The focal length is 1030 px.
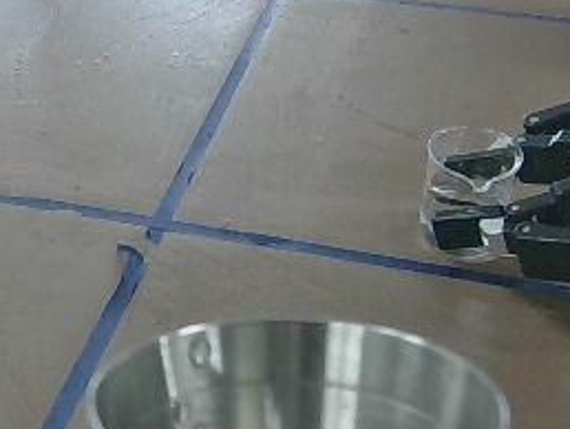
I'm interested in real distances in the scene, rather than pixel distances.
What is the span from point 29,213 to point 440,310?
0.770 feet

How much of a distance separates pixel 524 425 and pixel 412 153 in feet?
0.806

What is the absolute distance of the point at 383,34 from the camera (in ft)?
2.752

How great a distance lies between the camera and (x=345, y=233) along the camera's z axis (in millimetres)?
586

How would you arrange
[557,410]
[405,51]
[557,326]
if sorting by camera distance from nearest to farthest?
[557,410] → [557,326] → [405,51]

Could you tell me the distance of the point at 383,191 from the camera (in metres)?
0.630

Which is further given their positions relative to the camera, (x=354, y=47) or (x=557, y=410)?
(x=354, y=47)

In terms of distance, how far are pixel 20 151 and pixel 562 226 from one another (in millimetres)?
328

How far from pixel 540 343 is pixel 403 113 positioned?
248 mm

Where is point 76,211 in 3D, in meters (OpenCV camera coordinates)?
(-0.120, -0.002, 0.585)

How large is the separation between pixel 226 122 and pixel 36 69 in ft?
0.513

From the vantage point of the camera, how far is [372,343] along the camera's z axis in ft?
0.896

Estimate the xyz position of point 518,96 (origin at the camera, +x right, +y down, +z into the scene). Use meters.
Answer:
(0.168, -0.086, 0.759)

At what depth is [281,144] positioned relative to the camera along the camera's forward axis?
669mm

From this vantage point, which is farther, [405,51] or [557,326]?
[405,51]

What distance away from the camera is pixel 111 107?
69.7 centimetres

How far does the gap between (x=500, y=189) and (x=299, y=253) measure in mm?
113

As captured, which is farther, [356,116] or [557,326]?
[356,116]

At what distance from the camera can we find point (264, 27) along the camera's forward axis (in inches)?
32.92

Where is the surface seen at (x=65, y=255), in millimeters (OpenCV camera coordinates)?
(-119, 22, 548)

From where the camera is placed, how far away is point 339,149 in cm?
67.2

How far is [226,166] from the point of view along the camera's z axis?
25.26 inches

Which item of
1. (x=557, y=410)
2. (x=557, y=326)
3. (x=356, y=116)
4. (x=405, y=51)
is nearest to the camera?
(x=557, y=410)
